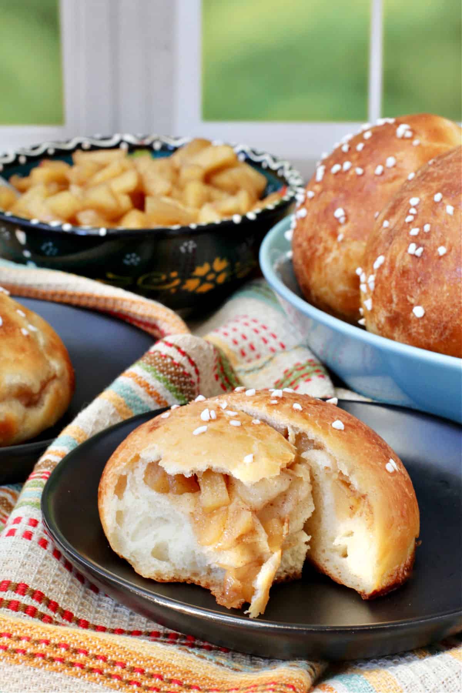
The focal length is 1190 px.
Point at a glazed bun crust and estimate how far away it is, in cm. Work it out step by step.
Pixel: (309, 506)
Edge pixels: (101, 484), (417, 506)
Apparent span = sqrt((417 - 101)^2 + (506 - 484)^2) = 317 px
Real span: about 10.0 cm
Distance = focal length * real span / apparent span = 1190 * 10.0 / 317 = 37.5 cm
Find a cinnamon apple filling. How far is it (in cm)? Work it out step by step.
Pixel: (235, 519)
Edge pixels: (151, 461), (278, 561)
Apparent span = sqrt((278 - 151)^2 + (561 - 461)^2) = 162 px
Real span: about 5.0 cm
Distance = focal length * real span / apparent span = 1190 * 5.0 / 162 = 36.7 cm
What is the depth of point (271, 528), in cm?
36.9
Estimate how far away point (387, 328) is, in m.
0.452
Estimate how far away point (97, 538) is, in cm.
38.0
